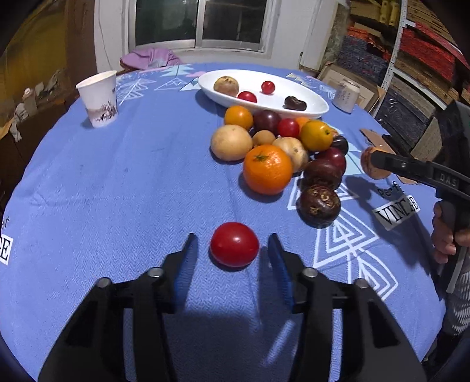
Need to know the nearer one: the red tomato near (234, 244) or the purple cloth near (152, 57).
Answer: The red tomato
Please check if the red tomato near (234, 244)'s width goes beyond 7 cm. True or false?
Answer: False
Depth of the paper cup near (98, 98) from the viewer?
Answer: 19.0 cm
